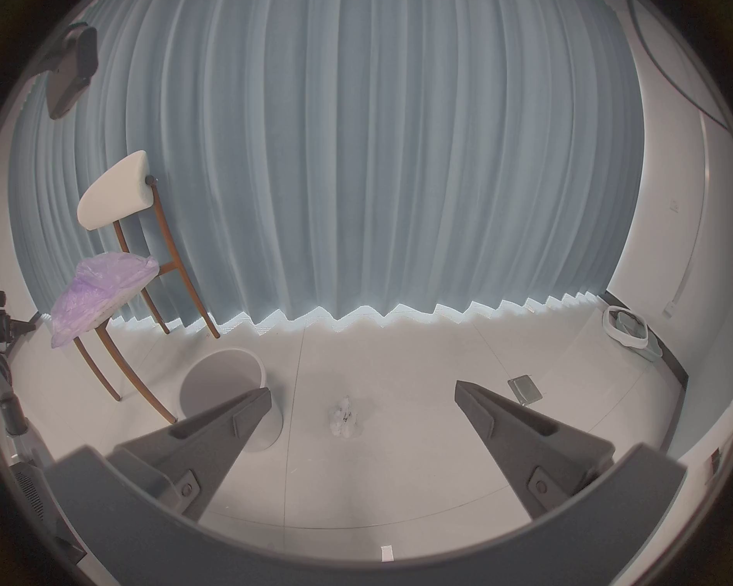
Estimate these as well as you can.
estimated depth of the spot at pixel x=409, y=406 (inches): 22.6
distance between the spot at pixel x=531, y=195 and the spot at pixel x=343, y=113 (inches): 31.5
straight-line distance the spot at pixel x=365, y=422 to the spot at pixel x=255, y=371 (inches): 13.6
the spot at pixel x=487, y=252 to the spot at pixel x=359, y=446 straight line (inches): 34.5
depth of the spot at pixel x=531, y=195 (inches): 25.6
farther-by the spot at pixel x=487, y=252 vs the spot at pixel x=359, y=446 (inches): 12.6
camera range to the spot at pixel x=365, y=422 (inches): 20.9
